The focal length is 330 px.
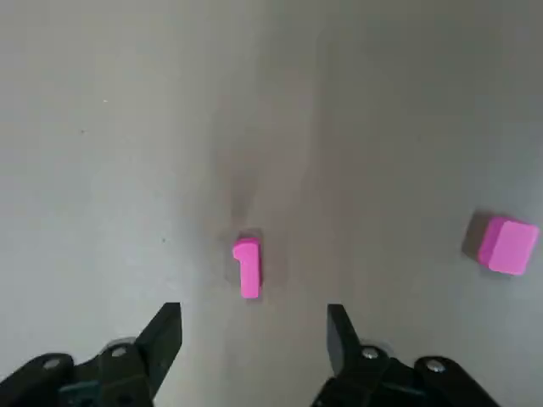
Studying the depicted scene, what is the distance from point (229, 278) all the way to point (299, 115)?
11.6cm

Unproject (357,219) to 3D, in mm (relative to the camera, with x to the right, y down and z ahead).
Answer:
(54, 7, 212)

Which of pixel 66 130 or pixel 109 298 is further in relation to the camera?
pixel 109 298

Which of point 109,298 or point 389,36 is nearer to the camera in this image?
point 389,36

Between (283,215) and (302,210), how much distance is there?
0.49 inches

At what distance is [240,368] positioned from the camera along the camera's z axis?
0.236 m

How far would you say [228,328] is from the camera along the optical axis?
0.230 m

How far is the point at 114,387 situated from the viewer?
7.9 centimetres

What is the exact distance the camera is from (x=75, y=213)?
0.710ft

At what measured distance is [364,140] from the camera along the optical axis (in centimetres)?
20.2

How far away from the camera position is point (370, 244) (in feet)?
0.707

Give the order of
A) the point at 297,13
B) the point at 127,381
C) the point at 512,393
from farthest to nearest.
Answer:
the point at 512,393
the point at 297,13
the point at 127,381

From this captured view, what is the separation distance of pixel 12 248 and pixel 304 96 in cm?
21.9

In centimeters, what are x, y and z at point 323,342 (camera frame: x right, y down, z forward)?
(3.5, 9.4, 23.0)

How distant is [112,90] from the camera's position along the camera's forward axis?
200mm

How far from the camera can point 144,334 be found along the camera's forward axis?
115 mm

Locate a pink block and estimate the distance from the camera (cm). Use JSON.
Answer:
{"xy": [506, 247], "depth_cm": 20.0}

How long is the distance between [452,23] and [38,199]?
0.278 metres
